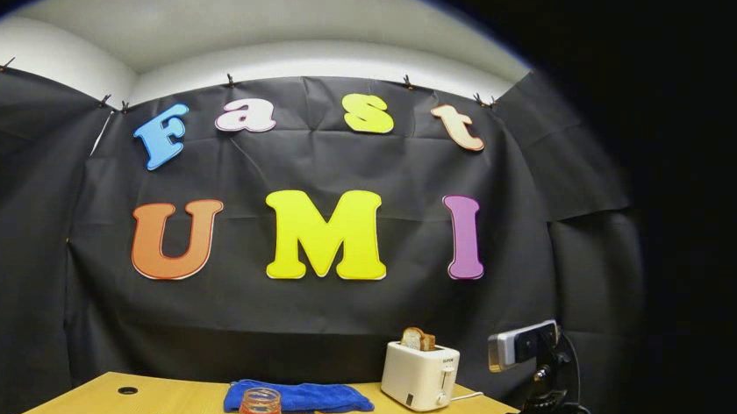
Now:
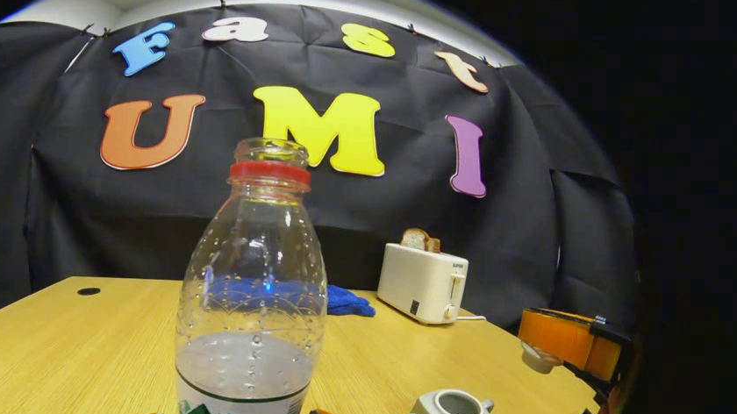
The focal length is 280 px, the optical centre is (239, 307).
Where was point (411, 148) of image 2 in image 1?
[410, 242]
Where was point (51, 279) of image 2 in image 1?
[91, 373]
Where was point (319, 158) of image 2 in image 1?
[327, 267]
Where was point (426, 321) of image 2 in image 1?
[420, 409]
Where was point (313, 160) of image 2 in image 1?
[321, 268]
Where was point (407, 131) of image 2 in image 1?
[407, 223]
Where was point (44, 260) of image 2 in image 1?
[83, 354]
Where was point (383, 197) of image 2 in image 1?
[385, 299]
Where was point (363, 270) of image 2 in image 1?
[369, 364]
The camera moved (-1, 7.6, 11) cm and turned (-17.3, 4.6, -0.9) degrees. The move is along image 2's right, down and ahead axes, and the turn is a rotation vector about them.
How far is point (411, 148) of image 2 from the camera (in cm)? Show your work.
Match in image 1: (410, 242)
Lens distortion: too large to triangulate
Depth by eye ≈ 53.4 cm
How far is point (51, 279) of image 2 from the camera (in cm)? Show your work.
Match in image 1: (91, 373)
Lens distortion: too large to triangulate
Depth by eye ≈ 71.1 cm
